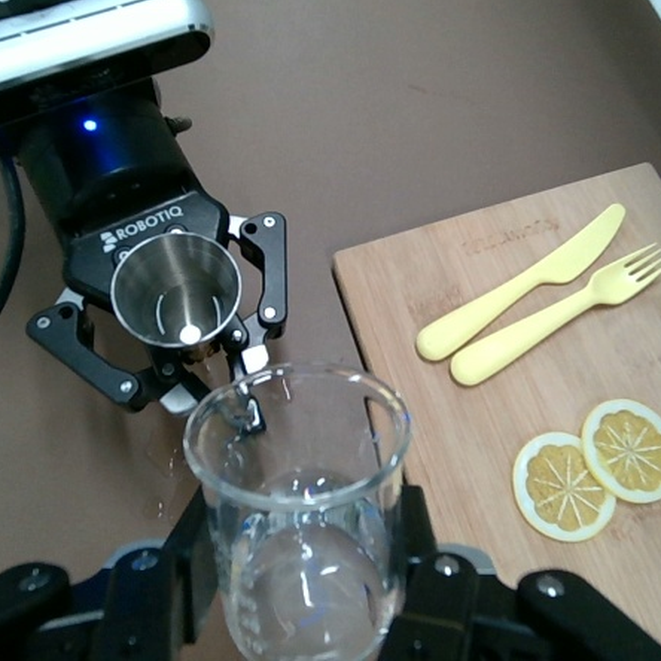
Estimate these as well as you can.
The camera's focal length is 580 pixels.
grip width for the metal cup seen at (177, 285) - 1.9 inches
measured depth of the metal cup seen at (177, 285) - 9.2 inches
